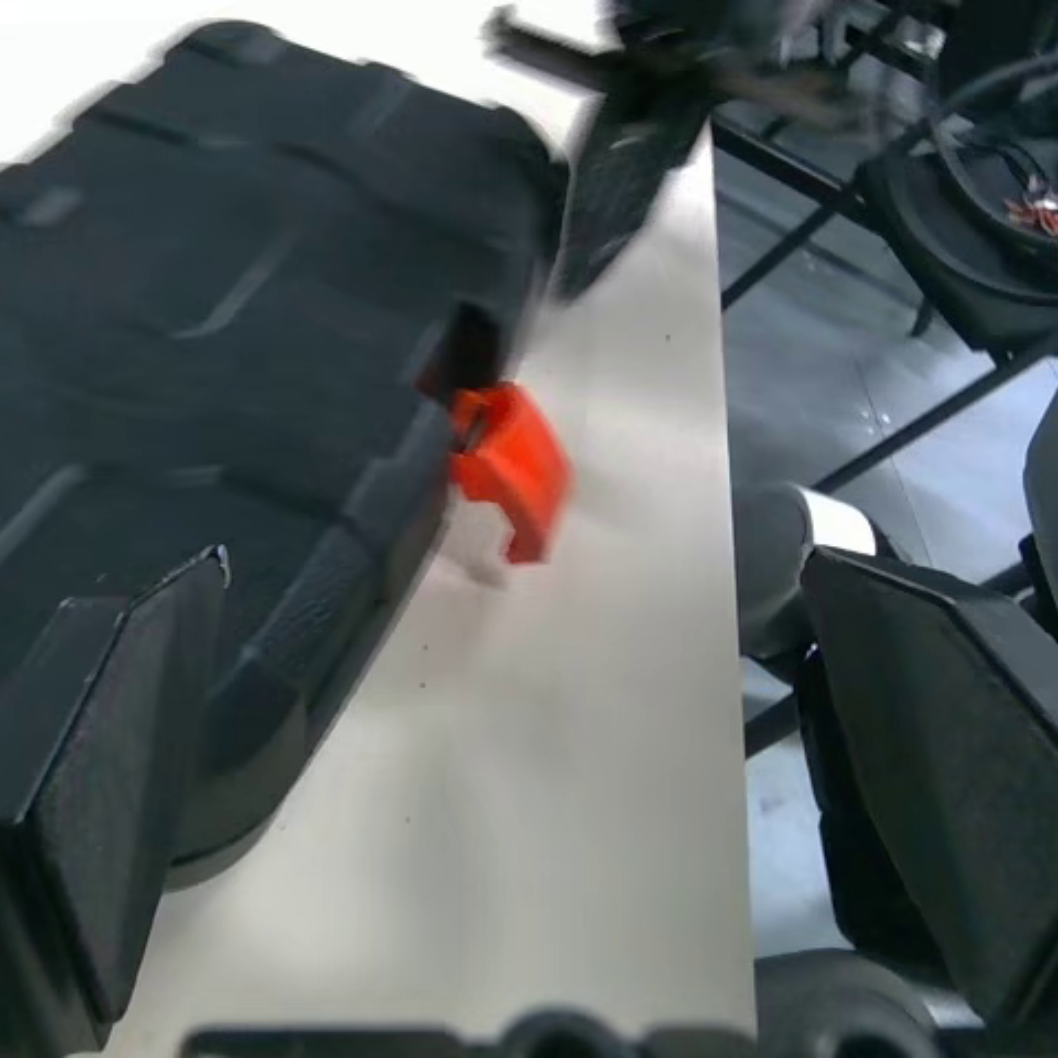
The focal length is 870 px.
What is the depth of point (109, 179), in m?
0.214
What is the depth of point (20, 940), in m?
0.061
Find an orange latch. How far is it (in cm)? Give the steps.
Pixel: (512, 463)
Endpoints: (461, 391), (553, 528)
Size in pixels = sqrt((553 - 461)**2 + (528 - 391)**2) = 165 px
Real size ~ 3.9 cm
Depth = focal length * real size / size in pixels = 870 * 3.9 / 165 = 20.6 cm
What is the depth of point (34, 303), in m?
0.183
